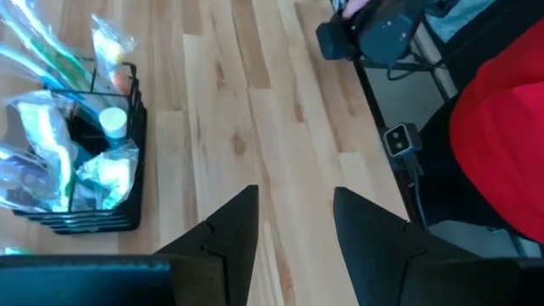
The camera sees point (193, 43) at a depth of 44 centimetres.
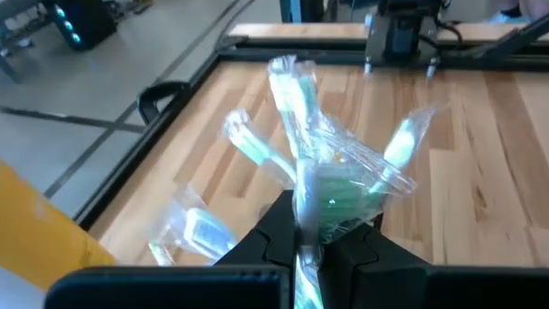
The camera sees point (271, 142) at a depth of 46 centimetres.
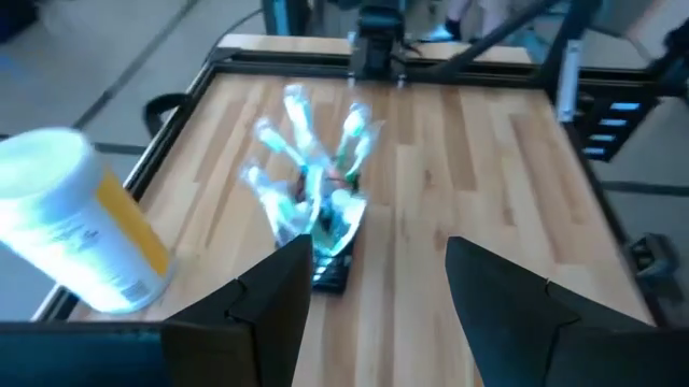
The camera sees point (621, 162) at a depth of 185 centimetres.
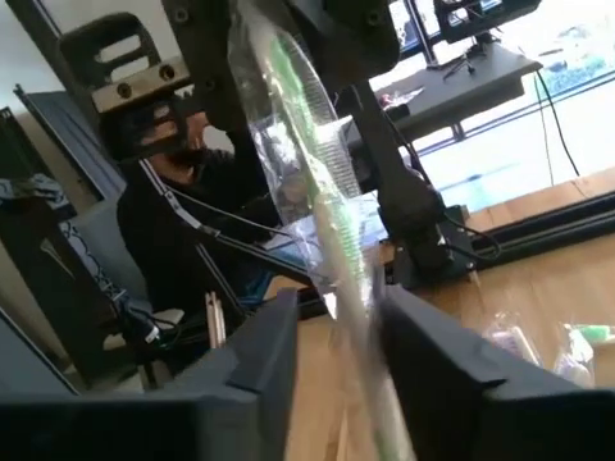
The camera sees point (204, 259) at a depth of 70 centimetres.
